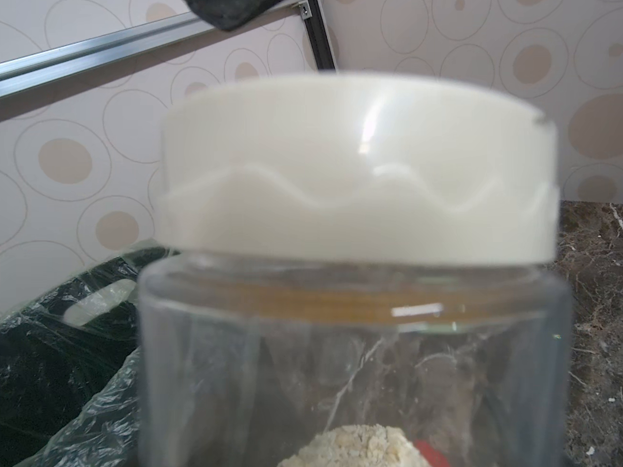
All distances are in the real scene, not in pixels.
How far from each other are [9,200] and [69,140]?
0.10m

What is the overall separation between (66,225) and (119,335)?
24.9 centimetres

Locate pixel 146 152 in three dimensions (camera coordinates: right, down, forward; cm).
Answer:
(-26.6, -12.5, 56.1)

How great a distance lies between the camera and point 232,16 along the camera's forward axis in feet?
0.33

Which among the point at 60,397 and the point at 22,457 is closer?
the point at 22,457

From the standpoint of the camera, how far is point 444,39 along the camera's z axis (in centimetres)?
58.9

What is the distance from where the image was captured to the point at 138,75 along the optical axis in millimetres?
537

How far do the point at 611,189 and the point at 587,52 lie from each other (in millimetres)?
233

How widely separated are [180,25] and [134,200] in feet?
0.90

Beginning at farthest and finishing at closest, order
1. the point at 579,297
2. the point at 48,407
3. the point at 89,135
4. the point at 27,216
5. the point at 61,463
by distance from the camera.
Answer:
1. the point at 89,135
2. the point at 27,216
3. the point at 579,297
4. the point at 48,407
5. the point at 61,463

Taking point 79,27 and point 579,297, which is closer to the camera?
point 579,297

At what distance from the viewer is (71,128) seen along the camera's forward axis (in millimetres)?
492

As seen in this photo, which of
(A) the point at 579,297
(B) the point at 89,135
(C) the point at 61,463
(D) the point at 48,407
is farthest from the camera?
(B) the point at 89,135

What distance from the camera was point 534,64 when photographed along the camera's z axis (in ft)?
1.68

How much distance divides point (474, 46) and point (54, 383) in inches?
29.05

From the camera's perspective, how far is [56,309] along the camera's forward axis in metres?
0.31

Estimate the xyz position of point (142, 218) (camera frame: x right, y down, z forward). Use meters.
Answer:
(-0.279, -0.023, 0.570)

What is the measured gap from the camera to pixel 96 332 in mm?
332

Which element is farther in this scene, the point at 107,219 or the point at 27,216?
the point at 107,219

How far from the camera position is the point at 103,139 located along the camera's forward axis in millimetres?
519

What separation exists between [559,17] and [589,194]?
0.977 feet

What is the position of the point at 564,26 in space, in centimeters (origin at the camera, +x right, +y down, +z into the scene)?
(40.0, -30.6, 46.3)

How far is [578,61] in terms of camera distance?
47.3 cm
